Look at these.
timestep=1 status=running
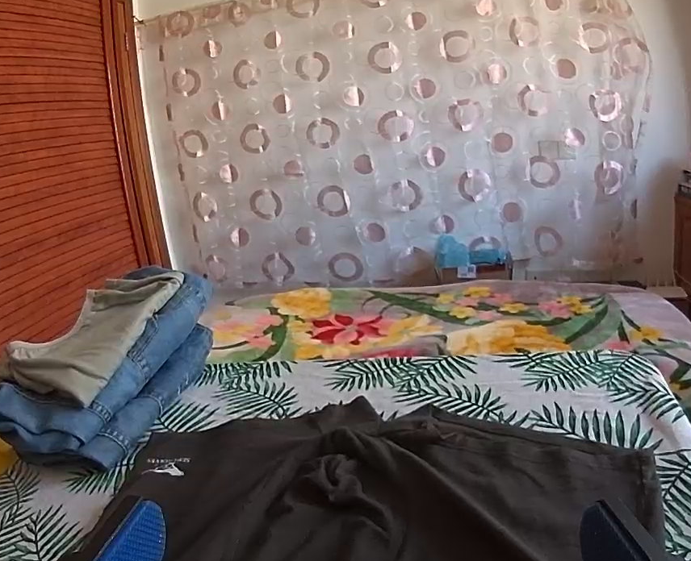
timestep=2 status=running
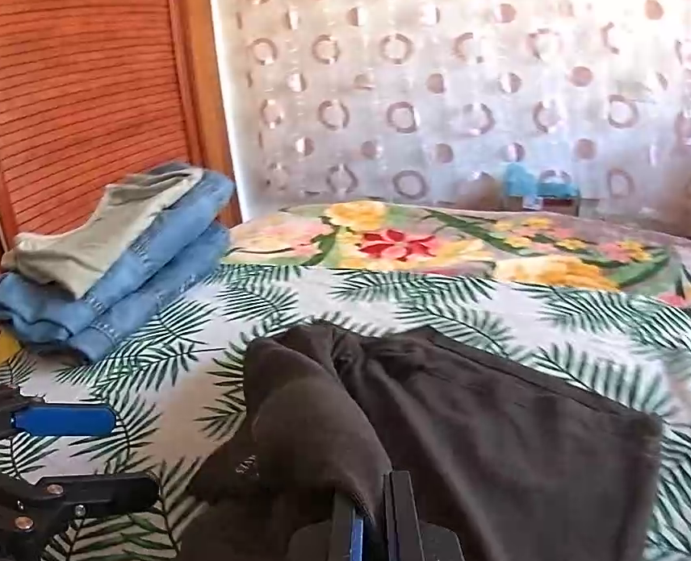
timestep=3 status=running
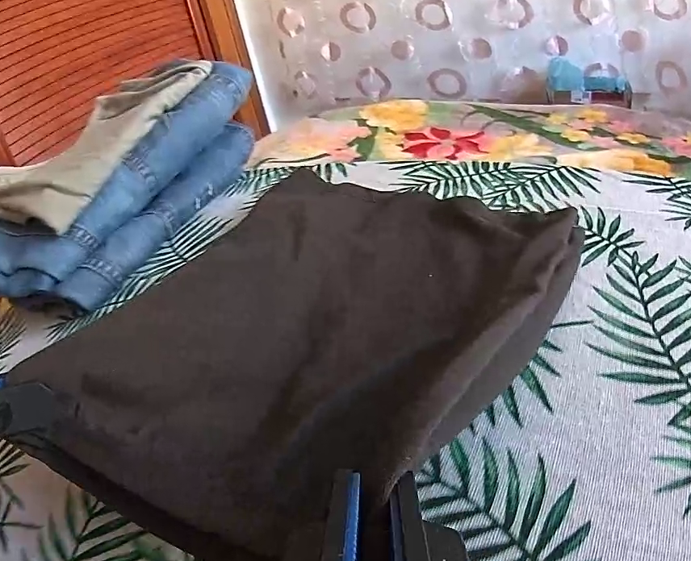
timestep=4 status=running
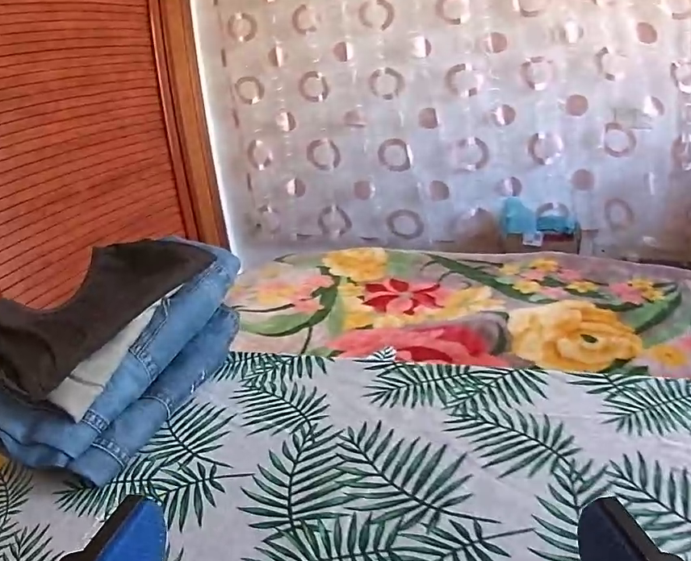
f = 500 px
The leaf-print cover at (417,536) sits 0.30 meters from the camera.
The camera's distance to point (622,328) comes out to 1.02 meters.
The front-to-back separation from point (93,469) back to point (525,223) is 1.57 meters.
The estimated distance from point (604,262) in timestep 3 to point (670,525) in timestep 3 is 0.16 meters.
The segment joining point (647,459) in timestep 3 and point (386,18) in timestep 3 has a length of 2.10 meters.
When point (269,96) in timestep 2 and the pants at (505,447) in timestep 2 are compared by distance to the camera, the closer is the pants at (505,447) in timestep 2.
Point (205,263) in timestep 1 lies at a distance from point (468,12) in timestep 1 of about 1.66 meters.
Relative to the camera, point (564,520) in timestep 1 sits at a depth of 0.15 meters.
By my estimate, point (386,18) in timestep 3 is 1.91 meters from the camera.
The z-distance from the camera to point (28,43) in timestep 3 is 0.78 meters.
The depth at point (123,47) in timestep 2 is 1.11 meters.
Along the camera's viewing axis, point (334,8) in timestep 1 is 2.00 meters out.
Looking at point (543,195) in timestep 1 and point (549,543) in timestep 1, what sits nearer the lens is point (549,543) in timestep 1.
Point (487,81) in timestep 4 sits 1.87 meters from the camera.
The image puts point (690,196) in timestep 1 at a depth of 1.75 meters.
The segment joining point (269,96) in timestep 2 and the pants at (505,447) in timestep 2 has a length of 2.31 meters.
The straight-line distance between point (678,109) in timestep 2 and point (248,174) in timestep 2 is 1.97 meters.
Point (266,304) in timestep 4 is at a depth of 1.33 meters.
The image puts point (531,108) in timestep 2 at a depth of 1.89 meters.
